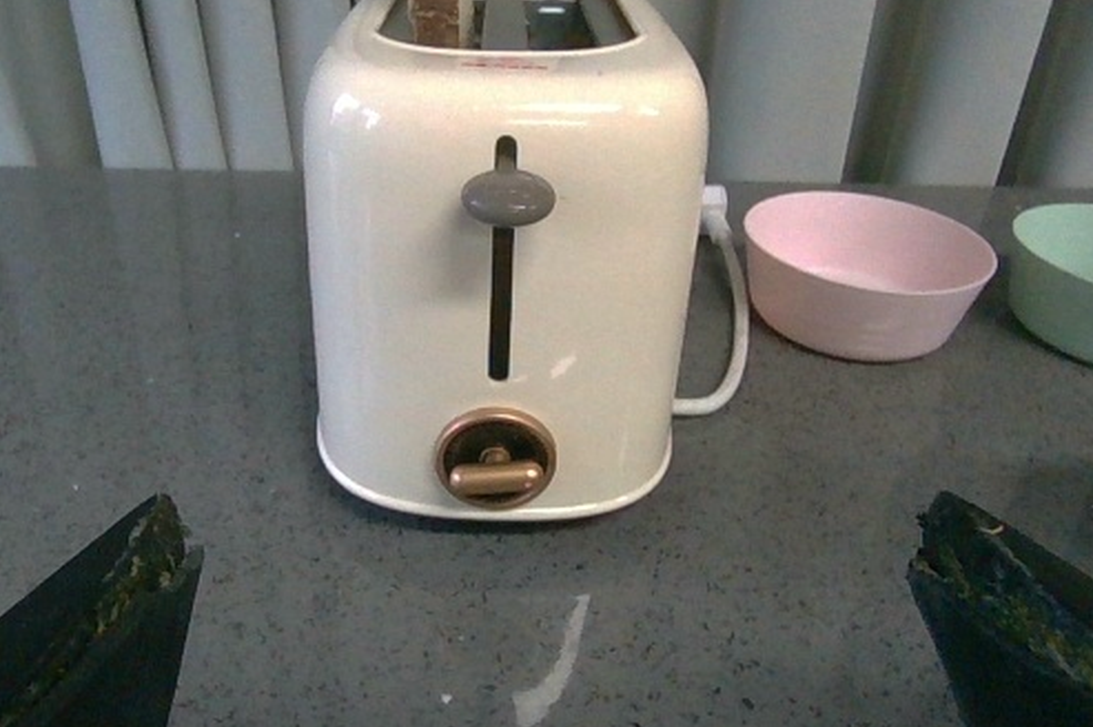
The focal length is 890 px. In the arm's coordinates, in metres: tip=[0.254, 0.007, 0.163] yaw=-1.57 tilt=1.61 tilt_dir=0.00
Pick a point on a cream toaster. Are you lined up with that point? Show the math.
Cream toaster: at (504, 251)
Where the gripper would land if it went straight down: below the image
Error right in the image ≈ 0.006 m
Error up in the image ≈ 0.147 m
Image right, in the arm's axes = (cos(yaw), sin(yaw)) = (cos(-1.57), sin(-1.57)) = (0.001, -1.000)
Image up, in the arm's axes = (-sin(yaw), cos(yaw)) = (1.000, 0.001)
Move = error right * image right + error up * image up = 0.006 * (0.001, -1.000) + 0.147 * (1.000, 0.001) = (0.147, -0.006) m
New position = tip + move = (0.254, 0.007) + (0.147, -0.006) = (0.401, 0.001) m
Distance to move = sqrt(0.147^2 + (-0.006)^2) = 0.147 m
Lined up (within 0.02 m)? 0.147 >= 0.02, so no
